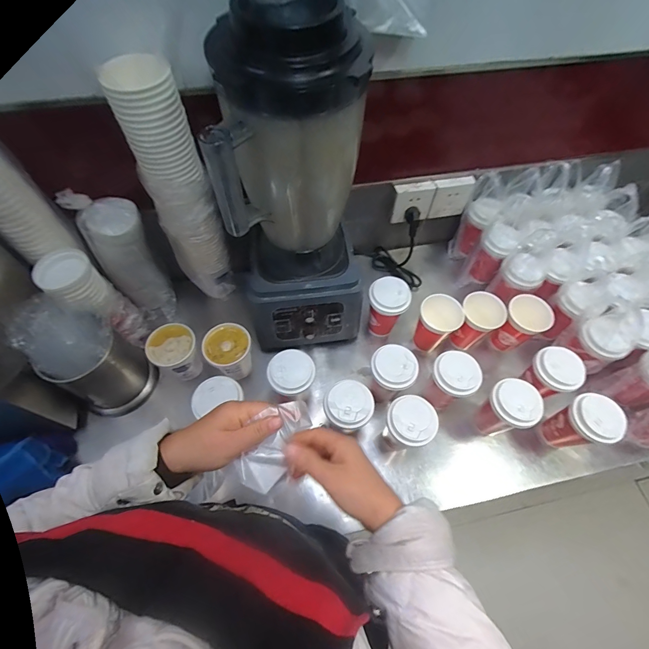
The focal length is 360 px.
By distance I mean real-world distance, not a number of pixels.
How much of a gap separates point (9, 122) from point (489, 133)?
104.8 cm

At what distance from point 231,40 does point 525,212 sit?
64.6 cm

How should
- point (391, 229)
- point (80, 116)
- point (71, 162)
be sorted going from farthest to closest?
point (391, 229), point (71, 162), point (80, 116)

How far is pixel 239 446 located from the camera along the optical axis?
0.367 meters

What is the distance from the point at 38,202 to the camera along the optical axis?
0.572 meters

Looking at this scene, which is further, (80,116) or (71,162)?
(71,162)

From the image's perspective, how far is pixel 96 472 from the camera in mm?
347

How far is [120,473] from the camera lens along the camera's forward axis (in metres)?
0.338

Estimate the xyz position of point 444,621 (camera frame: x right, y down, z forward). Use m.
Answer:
(0.092, 0.227, 0.276)

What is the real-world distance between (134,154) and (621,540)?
6.923 feet

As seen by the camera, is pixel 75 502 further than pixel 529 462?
No

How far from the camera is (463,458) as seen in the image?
2.300 feet

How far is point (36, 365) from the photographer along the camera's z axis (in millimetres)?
574

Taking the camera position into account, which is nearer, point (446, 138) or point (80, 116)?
point (80, 116)

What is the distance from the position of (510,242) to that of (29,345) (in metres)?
0.902

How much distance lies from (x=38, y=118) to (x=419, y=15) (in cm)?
59.2

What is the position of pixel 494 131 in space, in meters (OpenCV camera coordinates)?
(0.457, -0.520, 0.974)

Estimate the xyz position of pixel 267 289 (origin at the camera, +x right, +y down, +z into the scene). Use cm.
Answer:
(-10.1, -6.3, 64.8)

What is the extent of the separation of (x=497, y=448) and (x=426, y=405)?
24.1 cm

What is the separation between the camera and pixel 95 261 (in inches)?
26.56

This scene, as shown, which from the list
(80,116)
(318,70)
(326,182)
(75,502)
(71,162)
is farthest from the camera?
(71,162)

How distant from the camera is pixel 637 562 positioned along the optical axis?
1.423 m

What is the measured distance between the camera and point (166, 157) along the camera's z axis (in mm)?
568
